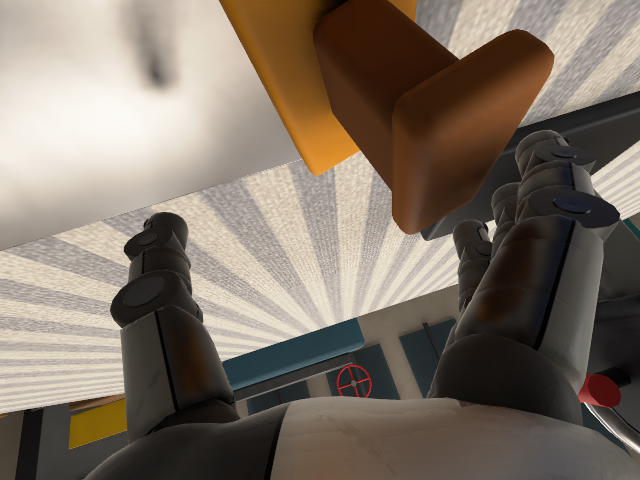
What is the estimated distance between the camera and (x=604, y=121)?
27.6cm

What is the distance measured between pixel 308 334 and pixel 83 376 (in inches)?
69.55

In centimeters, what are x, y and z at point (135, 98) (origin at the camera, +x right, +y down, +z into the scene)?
(-9.1, -7.0, 13.3)

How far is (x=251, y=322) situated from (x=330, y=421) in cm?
73.6

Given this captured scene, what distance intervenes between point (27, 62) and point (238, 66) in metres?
0.083

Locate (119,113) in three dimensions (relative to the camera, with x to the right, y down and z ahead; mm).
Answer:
(-102, -64, 137)

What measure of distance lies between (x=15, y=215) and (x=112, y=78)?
0.419 ft

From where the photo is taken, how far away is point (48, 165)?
150mm

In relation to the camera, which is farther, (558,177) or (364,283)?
(364,283)

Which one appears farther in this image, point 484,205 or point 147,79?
point 484,205

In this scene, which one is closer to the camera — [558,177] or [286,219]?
[558,177]

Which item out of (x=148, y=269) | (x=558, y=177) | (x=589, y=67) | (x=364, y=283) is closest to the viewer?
(x=558, y=177)

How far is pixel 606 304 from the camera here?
10.96 inches

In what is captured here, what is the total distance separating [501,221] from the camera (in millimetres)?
107

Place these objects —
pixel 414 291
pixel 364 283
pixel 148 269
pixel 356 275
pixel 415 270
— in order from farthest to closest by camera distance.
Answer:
1. pixel 414 291
2. pixel 415 270
3. pixel 364 283
4. pixel 356 275
5. pixel 148 269

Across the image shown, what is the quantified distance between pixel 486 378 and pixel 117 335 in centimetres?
61.1

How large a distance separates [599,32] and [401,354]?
4.348 metres

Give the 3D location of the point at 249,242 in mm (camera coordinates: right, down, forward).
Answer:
(-85, 3, 323)

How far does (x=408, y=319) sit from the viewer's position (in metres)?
4.186

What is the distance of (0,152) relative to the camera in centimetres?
13.7

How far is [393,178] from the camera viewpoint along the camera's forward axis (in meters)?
0.086

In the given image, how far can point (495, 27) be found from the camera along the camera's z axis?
0.170m

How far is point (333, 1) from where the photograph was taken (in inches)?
3.64
